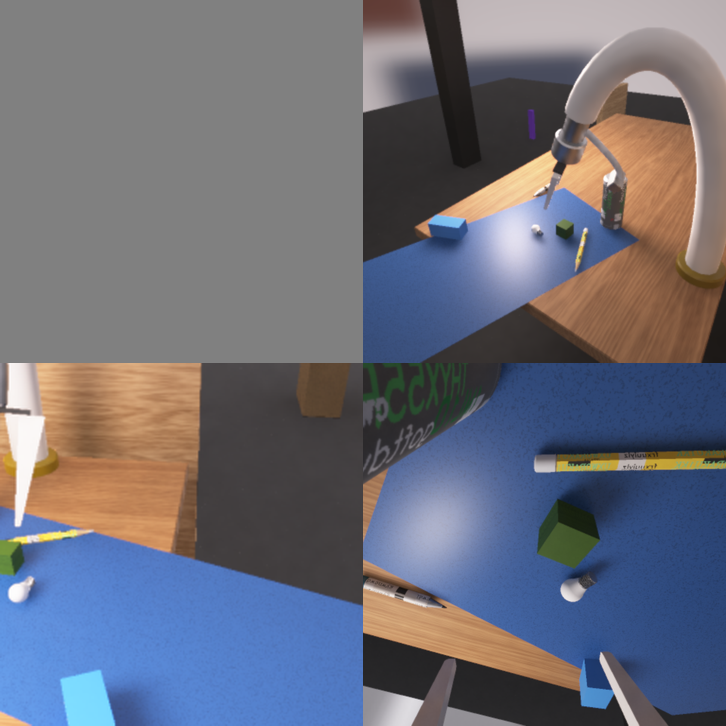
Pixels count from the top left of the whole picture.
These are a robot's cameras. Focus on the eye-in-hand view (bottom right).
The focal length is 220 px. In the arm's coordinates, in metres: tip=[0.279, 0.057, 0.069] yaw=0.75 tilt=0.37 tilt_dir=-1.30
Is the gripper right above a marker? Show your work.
Marker: at (397, 592)
Going straight down, the gripper lands at: (537, 555)
Error right in the image ≈ -0.156 m
Error up in the image ≈ -0.068 m
Image right, in the arm's axes = (cos(yaw), sin(yaw)) = (cos(0.75), sin(0.75)) = (0.732, 0.682)
Image up, in the arm's axes = (-sin(yaw), cos(yaw)) = (-0.682, 0.732)
Move = error right × image right + error up × image up = -0.156 × (0.732, 0.682) + (-0.068) × (-0.682, 0.732) = (-0.068, -0.156) m
Target = tip + move = (0.279, 0.057) + (-0.068, -0.156) = (0.211, -0.099) m
Length of the move = √((-0.068)² + (-0.156)²) = 0.170 m
Lined up (within 0.02 m)? 0.170 ≥ 0.02, so no
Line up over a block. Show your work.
Block: at (567, 534)
Going straight down, the gripper lands at: (537, 555)
Error right in the image ≈ 0.019 m
Error up in the image ≈ 0.049 m
Image right, in the arm's axes = (cos(yaw), sin(yaw)) = (cos(0.75), sin(0.75)) = (0.732, 0.682)
Image up, in the arm's axes = (-sin(yaw), cos(yaw)) = (-0.682, 0.732)
Move = error right × image right + error up × image up = 0.019 × (0.732, 0.682) + 0.049 × (-0.682, 0.732) = (-0.020, 0.049) m
Target = tip + move = (0.279, 0.057) + (-0.020, 0.049) = (0.259, 0.106) m
Length of the move = √((-0.020)² + 0.049²) = 0.053 m
Lined up before the move (within 0.02 m)? 0.053 ≥ 0.02, so no
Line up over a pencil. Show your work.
Pencil: at (646, 460)
Going straight down, the gripper lands at: (537, 555)
Error right in the image ≈ 0.058 m
Error up in the image ≈ 0.091 m
Image right, in the arm's axes = (cos(yaw), sin(yaw)) = (cos(0.75), sin(0.75)) = (0.732, 0.682)
Image up, in the arm's axes = (-sin(yaw), cos(yaw)) = (-0.682, 0.732)
Move = error right × image right + error up × image up = 0.058 × (0.732, 0.682) + 0.091 × (-0.682, 0.732) = (-0.020, 0.106) m
Target = tip + move = (0.279, 0.057) + (-0.020, 0.106) = (0.259, 0.163) m
Length of the move = √((-0.020)² + 0.106²) = 0.108 m
Lined up before the move (within 0.02 m)? 0.108 ≥ 0.02, so no
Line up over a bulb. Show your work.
Bulb: at (578, 586)
Going straight down, the gripper lands at: (537, 555)
Error right in the image ≈ 0.039 m
Error up in the image ≈ -0.018 m
Image right, in the arm's axes = (cos(yaw), sin(yaw)) = (cos(0.75), sin(0.75)) = (0.732, 0.682)
Image up, in the arm's axes = (-sin(yaw), cos(yaw)) = (-0.682, 0.732)
Move = error right × image right + error up × image up = 0.039 × (0.732, 0.682) + (-0.018) × (-0.682, 0.732) = (0.041, 0.013) m
Target = tip + move = (0.279, 0.057) + (0.041, 0.013) = (0.320, 0.070) m
Length of the move = √(0.041² + 0.013²) = 0.043 m
Lined up before the move (within 0.02 m)? 0.043 ≥ 0.02, so no
